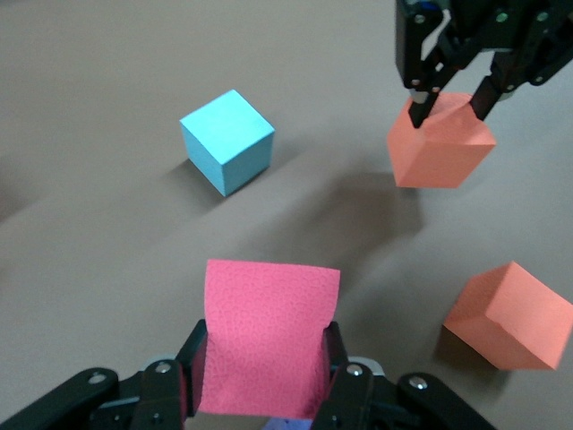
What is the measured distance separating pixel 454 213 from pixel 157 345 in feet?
1.038

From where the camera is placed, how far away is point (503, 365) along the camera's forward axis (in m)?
0.299

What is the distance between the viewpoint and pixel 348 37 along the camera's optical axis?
18.14 inches

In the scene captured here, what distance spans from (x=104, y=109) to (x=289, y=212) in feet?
0.743

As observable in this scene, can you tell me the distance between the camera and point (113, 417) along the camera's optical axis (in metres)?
0.103

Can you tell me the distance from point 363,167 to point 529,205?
19.4 cm

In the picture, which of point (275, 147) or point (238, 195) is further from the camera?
point (275, 147)

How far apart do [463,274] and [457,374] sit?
9.3cm

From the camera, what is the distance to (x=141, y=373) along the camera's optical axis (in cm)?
11.9

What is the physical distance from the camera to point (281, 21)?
457 millimetres

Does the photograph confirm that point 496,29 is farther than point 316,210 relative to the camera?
No

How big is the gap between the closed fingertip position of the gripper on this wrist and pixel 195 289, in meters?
0.156

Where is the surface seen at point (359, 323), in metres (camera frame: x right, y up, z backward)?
(0.063, -0.093, -0.309)

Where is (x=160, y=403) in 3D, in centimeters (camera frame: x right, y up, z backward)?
(-3.4, -4.8, -9.0)

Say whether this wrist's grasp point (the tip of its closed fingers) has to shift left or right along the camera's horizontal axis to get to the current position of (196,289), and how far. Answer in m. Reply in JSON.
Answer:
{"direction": "left", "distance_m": 0.071}

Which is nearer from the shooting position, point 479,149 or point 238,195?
point 479,149

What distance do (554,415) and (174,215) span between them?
1.250 ft

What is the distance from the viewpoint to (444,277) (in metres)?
0.338

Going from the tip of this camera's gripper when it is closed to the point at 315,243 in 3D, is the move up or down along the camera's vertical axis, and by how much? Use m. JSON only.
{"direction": "up", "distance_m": 0.039}

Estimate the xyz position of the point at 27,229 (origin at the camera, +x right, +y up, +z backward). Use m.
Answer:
(-0.232, -0.009, -0.305)

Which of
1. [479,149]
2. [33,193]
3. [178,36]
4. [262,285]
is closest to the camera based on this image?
[262,285]

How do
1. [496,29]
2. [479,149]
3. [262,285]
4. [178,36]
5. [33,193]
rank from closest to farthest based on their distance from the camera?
[262,285]
[496,29]
[479,149]
[33,193]
[178,36]

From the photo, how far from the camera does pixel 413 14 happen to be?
0.193 metres

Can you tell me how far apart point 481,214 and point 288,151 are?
0.219 meters

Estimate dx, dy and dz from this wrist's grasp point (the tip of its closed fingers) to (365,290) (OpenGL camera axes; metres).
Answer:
(0.081, -0.004, -0.158)

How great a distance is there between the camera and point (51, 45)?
39.3cm

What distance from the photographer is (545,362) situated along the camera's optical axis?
256 mm
